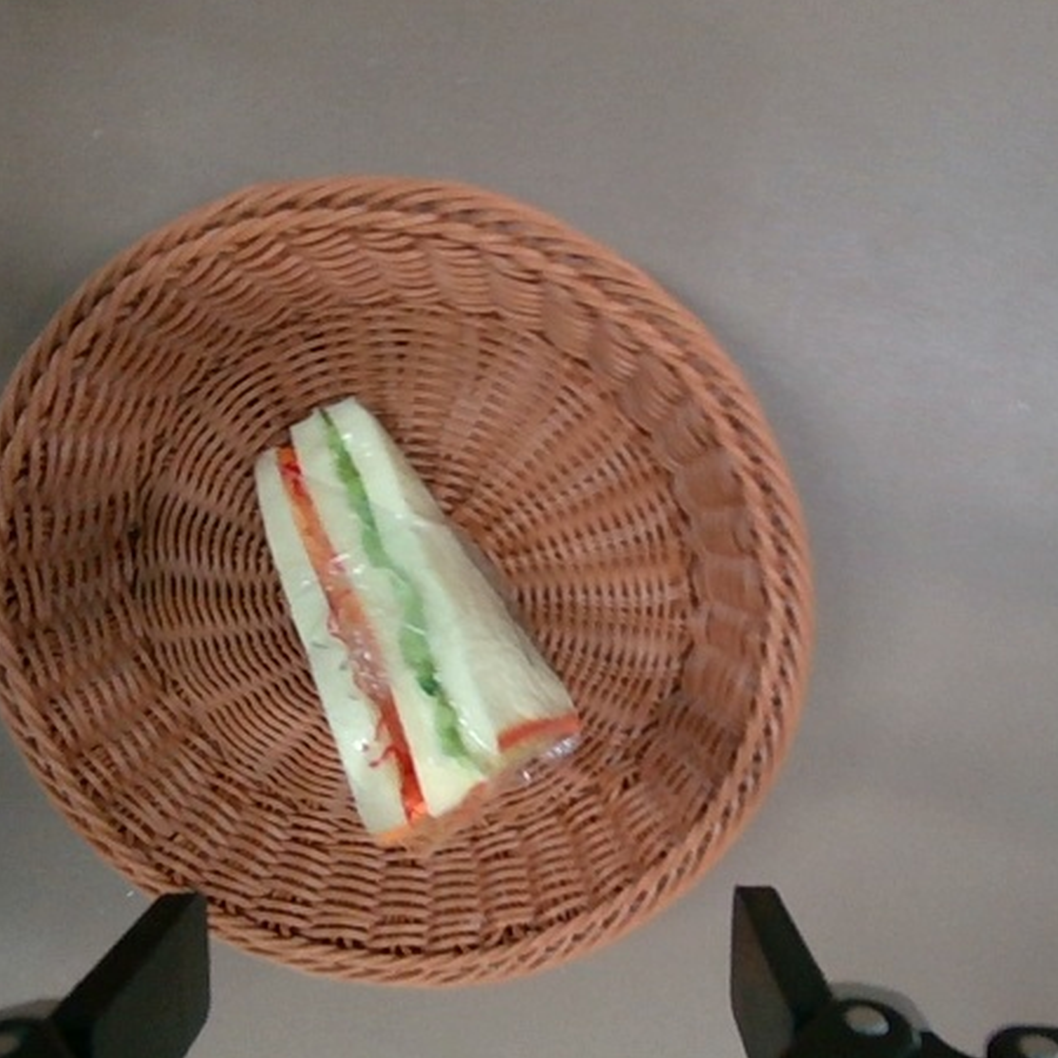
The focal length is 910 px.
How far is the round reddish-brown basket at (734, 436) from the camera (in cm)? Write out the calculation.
True size ≈ 28.6 cm
Opposite edges: (29, 354), (751, 805)
Size in the image = √((751 - 29)² + (805 - 354)²) = 851 px
Distance = focal length × true size / size in the image = 910 × 28.6 / 851 = 30.6 cm
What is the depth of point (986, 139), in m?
0.324
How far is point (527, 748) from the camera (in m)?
0.270
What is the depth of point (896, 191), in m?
0.328
